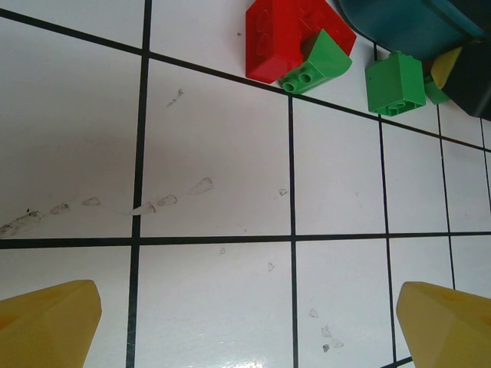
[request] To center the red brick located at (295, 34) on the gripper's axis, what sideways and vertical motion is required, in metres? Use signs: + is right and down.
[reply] (+0.028, -0.073)
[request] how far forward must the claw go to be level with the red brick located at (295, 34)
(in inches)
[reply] 5.2
